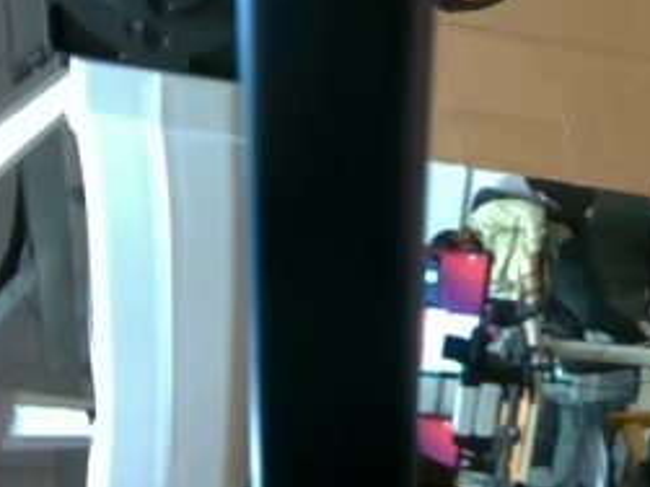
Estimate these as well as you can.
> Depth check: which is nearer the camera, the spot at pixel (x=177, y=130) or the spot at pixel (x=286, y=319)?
The spot at pixel (x=286, y=319).
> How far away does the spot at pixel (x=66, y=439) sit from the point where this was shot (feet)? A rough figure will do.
13 feet.
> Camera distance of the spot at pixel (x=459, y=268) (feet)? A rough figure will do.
10 feet.
